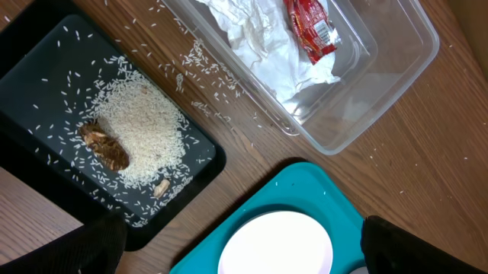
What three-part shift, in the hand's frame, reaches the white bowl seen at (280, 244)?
55 millimeters right, 253 millimeters down and 208 millimeters forward
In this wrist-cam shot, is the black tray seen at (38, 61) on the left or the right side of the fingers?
left
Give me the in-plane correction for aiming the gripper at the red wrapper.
87 millimeters right and 58 millimeters up
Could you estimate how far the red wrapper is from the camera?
about 314 millimeters
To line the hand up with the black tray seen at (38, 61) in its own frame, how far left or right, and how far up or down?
238 millimeters left and 28 millimeters up
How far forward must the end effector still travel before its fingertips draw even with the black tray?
about 220 millimeters
